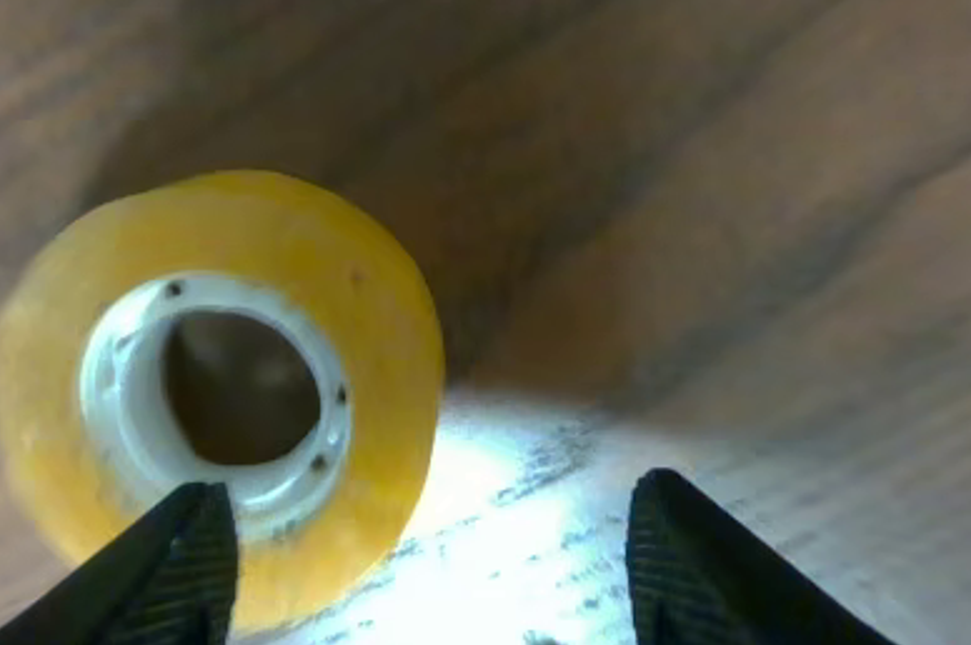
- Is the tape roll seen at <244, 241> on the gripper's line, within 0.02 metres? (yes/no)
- no
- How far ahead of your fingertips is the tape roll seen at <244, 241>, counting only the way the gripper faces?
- About 0.013 metres.
